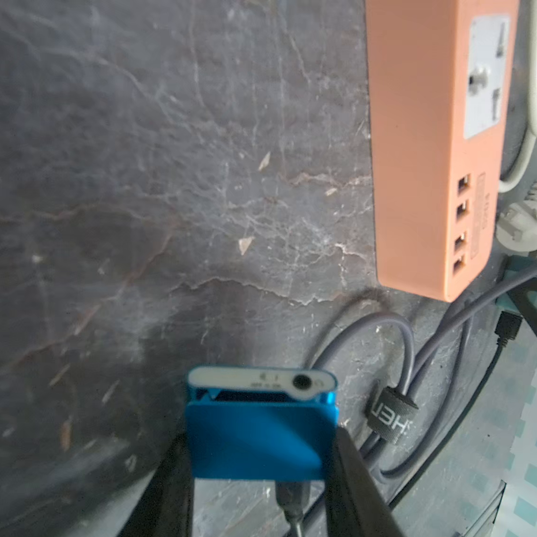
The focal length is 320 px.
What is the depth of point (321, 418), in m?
0.081
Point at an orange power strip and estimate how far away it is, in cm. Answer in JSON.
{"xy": [438, 46], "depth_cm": 9.9}
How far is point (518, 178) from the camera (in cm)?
22.8
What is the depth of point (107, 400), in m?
0.081
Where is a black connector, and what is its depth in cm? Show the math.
Position in the image: (510, 321)
Edge pixels: (501, 346), (512, 313)
Size in the image = √((512 − 501)² + (346 − 313)²) = 35 px
Actual size ≈ 3.0 cm
Depth = focal length × actual size ÷ size in the image = 320 × 3.0 ÷ 35 = 27.4 cm
